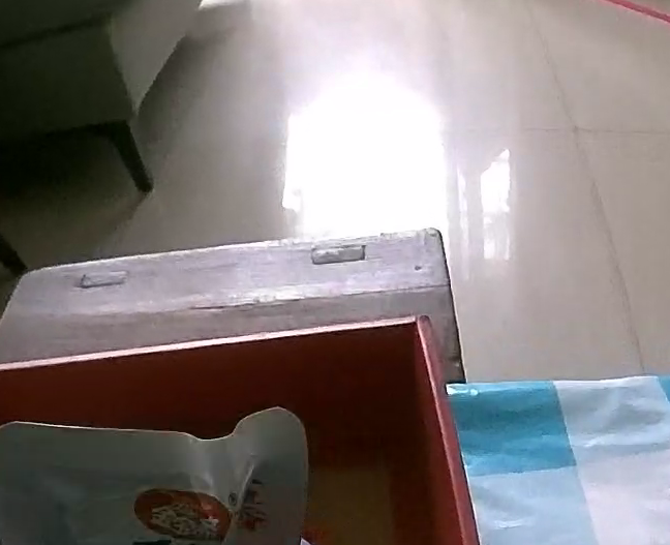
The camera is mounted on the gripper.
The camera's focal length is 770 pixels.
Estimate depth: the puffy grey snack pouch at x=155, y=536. Depth: 120 mm.
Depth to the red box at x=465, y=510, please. 209 mm or so.
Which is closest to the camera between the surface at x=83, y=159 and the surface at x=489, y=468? Should be the surface at x=489, y=468.
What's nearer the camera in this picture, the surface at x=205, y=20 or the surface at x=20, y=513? Looks like the surface at x=20, y=513.
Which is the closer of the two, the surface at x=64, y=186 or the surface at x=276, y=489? It looks like the surface at x=276, y=489 is nearer.
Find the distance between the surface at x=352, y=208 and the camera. About 914 mm.
